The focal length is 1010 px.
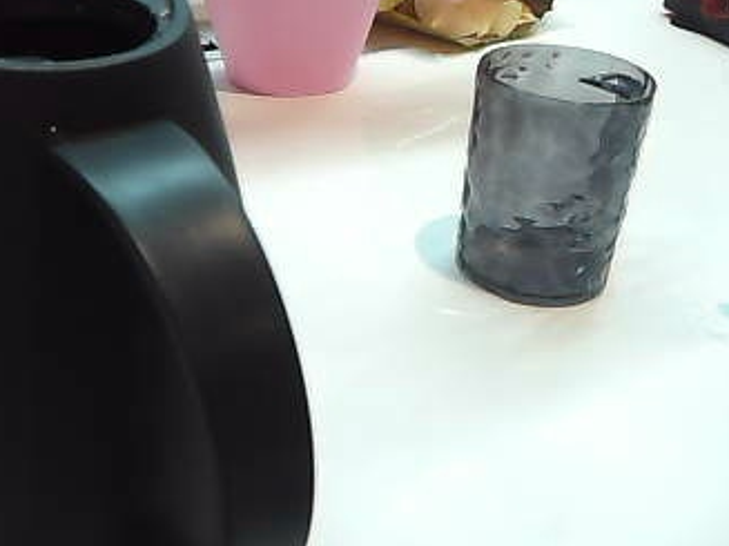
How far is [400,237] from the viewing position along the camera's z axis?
49.9 cm

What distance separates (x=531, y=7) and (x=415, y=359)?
1.596 feet

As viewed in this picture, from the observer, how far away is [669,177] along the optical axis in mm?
588

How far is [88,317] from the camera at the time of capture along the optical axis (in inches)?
8.52

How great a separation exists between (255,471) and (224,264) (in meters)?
0.040

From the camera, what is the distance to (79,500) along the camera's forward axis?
232 millimetres

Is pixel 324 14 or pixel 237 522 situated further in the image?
pixel 324 14

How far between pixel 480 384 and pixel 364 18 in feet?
1.062

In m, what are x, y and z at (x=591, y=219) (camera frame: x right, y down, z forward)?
(0.098, -0.023, 0.436)

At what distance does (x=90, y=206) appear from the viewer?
0.207 m

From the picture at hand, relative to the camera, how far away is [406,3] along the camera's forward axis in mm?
761

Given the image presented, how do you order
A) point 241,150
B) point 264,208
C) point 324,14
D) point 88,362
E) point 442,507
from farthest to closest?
point 324,14
point 241,150
point 264,208
point 442,507
point 88,362

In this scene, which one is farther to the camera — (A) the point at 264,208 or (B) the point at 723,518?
(A) the point at 264,208

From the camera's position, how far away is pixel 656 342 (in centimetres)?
43.6

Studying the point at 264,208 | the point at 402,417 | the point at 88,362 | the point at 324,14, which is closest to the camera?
the point at 88,362

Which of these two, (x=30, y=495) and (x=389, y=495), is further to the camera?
(x=389, y=495)

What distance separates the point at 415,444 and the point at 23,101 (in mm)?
209

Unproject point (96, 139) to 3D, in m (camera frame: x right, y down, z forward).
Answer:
(-0.055, -0.028, 0.207)

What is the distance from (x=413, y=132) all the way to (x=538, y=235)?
191mm

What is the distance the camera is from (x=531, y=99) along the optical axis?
1.347 ft

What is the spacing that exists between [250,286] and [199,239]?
0.013 m

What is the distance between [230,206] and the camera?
0.664ft

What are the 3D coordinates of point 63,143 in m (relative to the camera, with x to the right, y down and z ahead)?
(-0.061, -0.026, 0.205)
